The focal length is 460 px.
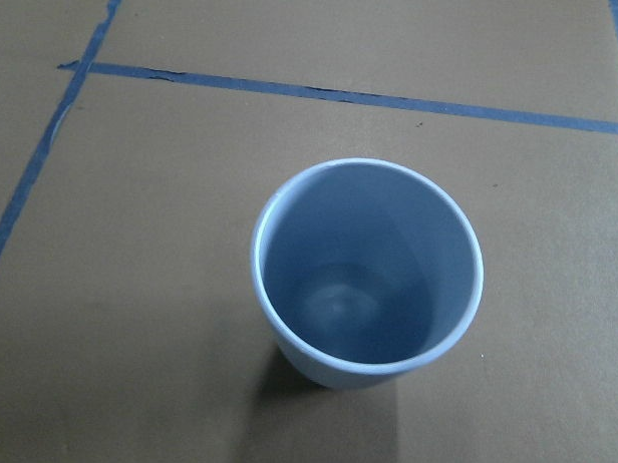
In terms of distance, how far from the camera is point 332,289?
25.4 centimetres

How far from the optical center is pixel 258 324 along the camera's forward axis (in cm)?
25.1

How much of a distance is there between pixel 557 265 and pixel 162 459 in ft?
0.783

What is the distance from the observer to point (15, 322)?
24.8cm

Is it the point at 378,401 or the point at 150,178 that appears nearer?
the point at 378,401

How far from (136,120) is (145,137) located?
16 mm

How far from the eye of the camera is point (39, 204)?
28.0cm

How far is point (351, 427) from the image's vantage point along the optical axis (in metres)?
0.229

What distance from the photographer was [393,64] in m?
0.342

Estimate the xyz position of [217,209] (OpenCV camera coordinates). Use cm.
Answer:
(-5.6, -1.3, 28.2)

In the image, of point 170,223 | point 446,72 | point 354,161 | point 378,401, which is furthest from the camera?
point 446,72

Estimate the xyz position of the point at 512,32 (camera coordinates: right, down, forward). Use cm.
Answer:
(15.9, -15.6, 36.2)

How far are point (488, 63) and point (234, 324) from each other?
10.43 inches

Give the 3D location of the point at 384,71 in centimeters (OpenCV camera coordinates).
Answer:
(5.5, -11.7, 33.9)

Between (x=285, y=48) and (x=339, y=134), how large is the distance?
0.291ft

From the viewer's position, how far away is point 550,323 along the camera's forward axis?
0.839ft

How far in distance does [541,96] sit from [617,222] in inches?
4.15

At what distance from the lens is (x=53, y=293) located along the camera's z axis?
0.255 m

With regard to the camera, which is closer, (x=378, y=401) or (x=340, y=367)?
(x=340, y=367)

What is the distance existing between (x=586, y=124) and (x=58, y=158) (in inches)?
13.95

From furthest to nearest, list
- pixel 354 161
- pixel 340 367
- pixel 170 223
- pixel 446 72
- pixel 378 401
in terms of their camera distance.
pixel 446 72 → pixel 170 223 → pixel 378 401 → pixel 354 161 → pixel 340 367

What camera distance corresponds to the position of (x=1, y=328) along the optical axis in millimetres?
246

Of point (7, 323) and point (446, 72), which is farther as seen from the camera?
point (446, 72)
